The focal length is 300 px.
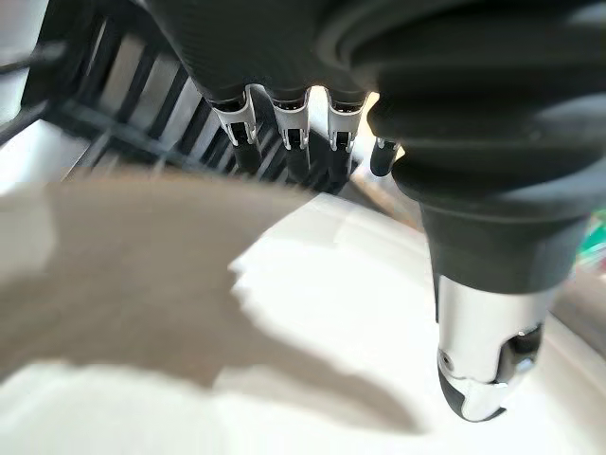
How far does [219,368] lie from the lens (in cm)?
11.8

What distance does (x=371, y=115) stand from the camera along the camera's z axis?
2.50 inches

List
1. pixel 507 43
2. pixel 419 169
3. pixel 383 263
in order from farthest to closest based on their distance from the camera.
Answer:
pixel 383 263 → pixel 419 169 → pixel 507 43

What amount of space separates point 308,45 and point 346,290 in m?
0.110

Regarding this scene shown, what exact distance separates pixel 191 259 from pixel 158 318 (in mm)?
29

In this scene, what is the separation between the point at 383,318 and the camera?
5.75 inches

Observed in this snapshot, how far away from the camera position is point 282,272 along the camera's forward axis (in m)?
0.147

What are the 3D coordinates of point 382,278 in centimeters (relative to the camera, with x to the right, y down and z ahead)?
(3.9, 1.8, 15.9)

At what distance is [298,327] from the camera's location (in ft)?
0.441

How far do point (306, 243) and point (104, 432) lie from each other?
0.360 feet

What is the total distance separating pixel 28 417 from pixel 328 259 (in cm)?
12.8

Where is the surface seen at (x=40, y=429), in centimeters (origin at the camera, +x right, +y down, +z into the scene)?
(-8.6, 5.9, 9.3)

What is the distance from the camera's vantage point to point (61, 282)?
0.379 feet

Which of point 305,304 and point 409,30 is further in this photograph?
point 305,304

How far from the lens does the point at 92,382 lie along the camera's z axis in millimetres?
105

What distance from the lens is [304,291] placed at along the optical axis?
0.144m

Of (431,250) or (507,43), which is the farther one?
(431,250)

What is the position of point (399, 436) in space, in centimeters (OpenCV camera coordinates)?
(3.6, 7.6, 11.8)

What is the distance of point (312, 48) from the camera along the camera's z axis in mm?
65

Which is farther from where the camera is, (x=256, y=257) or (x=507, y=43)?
(x=256, y=257)

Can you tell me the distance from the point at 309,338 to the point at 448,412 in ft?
0.218

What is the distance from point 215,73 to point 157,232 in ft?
0.272

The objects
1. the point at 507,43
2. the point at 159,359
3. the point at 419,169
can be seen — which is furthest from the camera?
the point at 159,359
